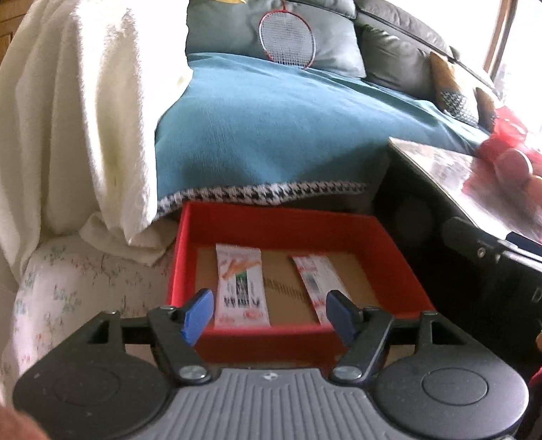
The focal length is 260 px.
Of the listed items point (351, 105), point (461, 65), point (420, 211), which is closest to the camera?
point (420, 211)

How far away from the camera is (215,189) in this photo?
1.032 feet

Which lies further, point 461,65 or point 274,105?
point 461,65

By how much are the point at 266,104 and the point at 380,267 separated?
27.8 centimetres

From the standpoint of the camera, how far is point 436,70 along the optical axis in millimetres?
949

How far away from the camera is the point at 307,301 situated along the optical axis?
31.2 cm

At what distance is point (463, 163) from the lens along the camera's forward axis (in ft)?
1.493

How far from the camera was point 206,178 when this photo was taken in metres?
0.303

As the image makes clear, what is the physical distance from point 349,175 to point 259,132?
165mm

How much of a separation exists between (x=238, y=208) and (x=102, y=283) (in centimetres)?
19.8

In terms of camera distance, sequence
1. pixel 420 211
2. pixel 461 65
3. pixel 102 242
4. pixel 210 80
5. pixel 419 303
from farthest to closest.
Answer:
pixel 461 65 → pixel 210 80 → pixel 420 211 → pixel 102 242 → pixel 419 303

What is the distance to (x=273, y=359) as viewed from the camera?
0.791ft

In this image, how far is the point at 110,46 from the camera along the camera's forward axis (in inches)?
6.64

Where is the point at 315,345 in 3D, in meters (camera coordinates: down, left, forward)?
(0.121, -0.043, 0.232)

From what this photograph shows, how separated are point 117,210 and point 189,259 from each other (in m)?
0.112

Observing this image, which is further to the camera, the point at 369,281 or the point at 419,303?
the point at 369,281

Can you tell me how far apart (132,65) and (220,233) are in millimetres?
236

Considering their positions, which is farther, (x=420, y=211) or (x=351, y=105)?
(x=351, y=105)

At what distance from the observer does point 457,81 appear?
92.0 cm

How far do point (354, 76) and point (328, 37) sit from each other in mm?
193

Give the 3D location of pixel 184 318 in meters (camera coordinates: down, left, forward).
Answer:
(0.037, 0.033, 0.092)

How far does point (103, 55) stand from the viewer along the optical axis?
16.9 cm

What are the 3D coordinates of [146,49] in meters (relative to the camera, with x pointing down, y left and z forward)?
(-0.159, 0.114, 0.187)
